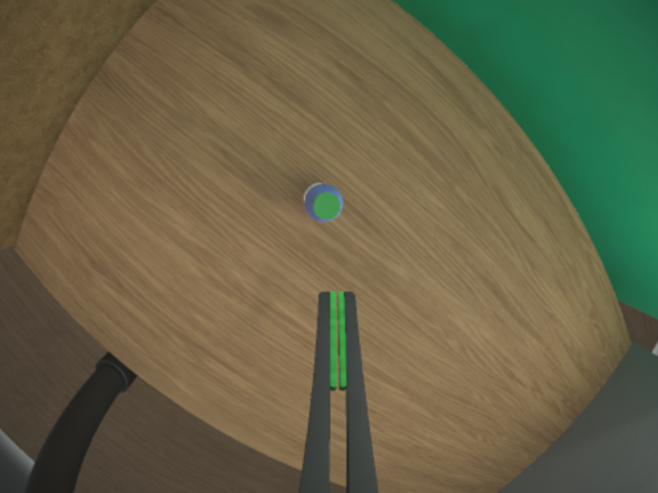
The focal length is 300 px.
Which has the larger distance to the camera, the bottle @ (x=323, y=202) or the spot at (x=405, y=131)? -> spot at (x=405, y=131)
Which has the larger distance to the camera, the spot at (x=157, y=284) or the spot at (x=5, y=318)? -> spot at (x=5, y=318)
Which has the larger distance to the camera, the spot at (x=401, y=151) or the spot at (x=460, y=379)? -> spot at (x=460, y=379)
